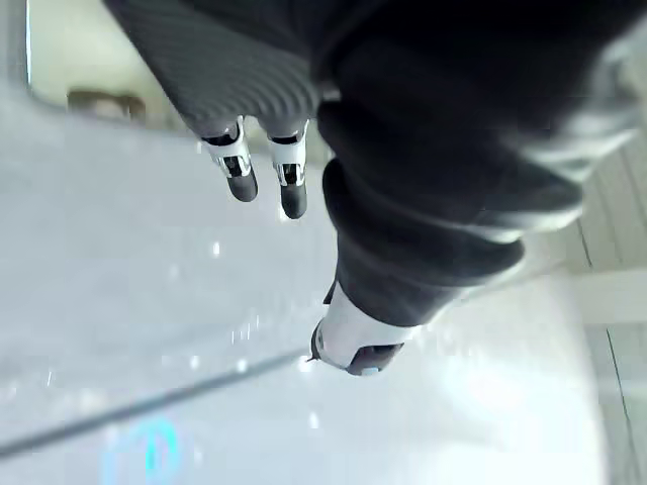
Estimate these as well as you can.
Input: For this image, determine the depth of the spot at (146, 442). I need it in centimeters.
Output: 17.7cm.
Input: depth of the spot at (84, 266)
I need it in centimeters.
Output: 18.4cm.
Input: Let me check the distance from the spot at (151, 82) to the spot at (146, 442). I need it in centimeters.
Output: 26.6cm.
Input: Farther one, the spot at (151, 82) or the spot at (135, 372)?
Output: The spot at (151, 82).
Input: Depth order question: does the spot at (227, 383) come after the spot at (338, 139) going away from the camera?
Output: Yes.
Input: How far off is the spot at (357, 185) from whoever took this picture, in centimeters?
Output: 6.7cm.
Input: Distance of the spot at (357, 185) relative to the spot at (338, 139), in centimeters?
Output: 1.0cm.
